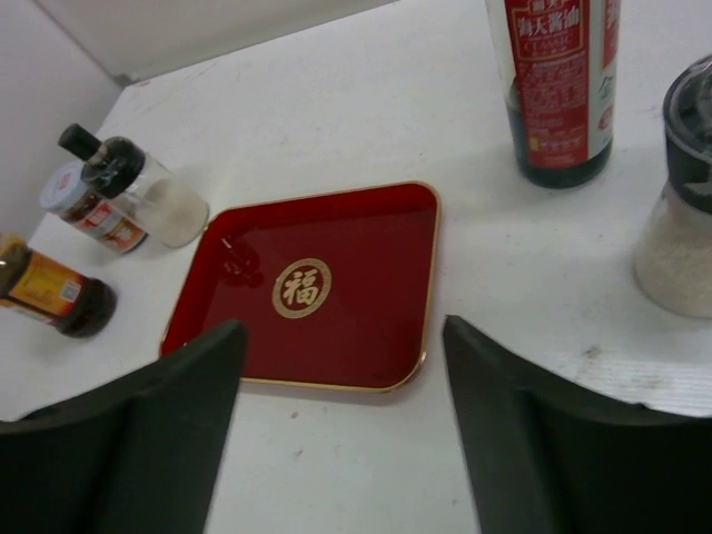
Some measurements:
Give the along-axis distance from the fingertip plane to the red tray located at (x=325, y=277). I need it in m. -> Approx. 0.147 m.
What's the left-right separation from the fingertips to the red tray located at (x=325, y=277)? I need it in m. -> Something like 0.021 m to the left.
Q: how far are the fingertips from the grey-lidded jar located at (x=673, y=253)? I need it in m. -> That's about 0.175 m.
